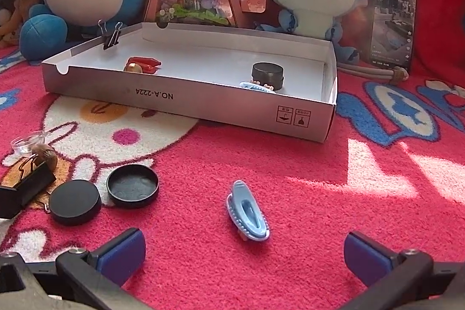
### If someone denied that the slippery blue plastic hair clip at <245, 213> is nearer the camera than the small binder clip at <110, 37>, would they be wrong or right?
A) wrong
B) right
A

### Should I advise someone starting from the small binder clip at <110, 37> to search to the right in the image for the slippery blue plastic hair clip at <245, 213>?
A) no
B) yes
B

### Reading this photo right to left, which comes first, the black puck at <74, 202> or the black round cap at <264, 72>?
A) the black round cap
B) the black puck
A

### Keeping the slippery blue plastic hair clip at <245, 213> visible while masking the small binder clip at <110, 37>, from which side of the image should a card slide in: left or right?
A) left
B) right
A

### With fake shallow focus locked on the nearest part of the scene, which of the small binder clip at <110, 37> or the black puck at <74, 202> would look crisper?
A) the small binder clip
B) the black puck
B

